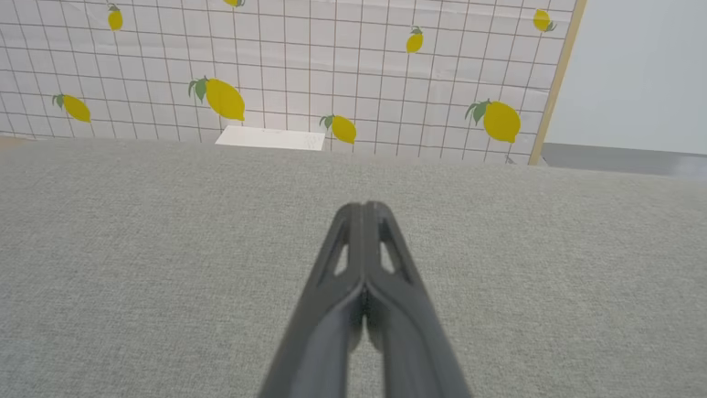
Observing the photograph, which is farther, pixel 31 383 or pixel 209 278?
pixel 209 278

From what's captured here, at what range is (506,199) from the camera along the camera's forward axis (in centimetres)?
39.5

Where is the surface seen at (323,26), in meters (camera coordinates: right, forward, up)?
(-0.057, 0.845, 0.336)

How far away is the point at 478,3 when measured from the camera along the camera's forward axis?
80.9 centimetres

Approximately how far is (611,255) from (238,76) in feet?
2.556

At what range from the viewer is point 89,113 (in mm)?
977

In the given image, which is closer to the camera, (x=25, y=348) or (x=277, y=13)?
(x=25, y=348)

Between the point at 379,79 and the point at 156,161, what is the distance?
57.6 centimetres

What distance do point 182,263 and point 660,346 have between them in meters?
0.304

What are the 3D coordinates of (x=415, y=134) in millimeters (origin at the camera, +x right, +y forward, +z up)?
(134, 964, 142)

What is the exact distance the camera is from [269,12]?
0.833 m

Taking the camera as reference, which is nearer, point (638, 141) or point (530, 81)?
point (530, 81)

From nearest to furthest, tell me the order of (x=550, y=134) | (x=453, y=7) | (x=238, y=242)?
(x=238, y=242), (x=453, y=7), (x=550, y=134)

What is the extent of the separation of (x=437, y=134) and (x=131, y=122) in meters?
0.682

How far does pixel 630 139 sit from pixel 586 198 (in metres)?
0.872

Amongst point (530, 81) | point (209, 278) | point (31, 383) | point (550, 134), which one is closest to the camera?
point (31, 383)

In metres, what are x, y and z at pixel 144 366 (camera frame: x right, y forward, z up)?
(-0.111, 0.235, -0.089)

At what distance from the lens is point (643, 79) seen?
1024 mm

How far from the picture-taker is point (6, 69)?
0.921 metres

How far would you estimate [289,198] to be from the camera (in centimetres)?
37.1

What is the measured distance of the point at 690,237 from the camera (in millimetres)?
362

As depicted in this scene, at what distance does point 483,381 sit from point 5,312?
0.281m

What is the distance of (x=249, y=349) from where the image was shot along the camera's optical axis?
24.6 cm
